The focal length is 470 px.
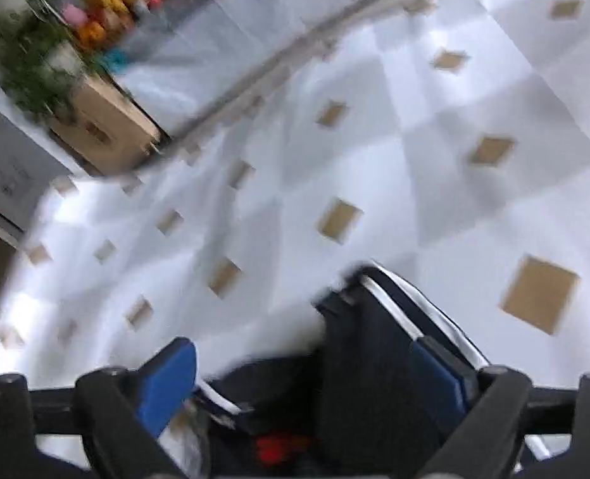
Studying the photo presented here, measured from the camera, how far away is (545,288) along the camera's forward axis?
10.67 inches

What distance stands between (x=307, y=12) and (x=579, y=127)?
4.197ft

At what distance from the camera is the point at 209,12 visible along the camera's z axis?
142.8 cm

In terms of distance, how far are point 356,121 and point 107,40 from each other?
136.1 centimetres

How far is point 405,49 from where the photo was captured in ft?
2.00

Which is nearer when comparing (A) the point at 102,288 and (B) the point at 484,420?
(B) the point at 484,420

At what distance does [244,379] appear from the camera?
1.214 feet

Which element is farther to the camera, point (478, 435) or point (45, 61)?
point (45, 61)

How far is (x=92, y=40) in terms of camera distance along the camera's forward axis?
60.66 inches

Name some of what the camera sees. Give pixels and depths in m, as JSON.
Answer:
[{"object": "black garment", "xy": [375, 371], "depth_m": 0.276}]

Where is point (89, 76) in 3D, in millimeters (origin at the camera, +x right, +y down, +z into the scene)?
(-731, -578, 1495)

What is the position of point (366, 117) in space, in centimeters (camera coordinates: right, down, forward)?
(8.9, -15.1, 56.7)

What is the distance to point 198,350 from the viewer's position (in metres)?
0.49

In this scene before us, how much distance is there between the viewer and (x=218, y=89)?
1.62 metres

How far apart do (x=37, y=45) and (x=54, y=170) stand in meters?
0.51

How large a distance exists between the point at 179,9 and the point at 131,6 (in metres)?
0.24

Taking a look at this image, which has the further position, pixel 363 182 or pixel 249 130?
pixel 249 130

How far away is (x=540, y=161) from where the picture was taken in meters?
0.36
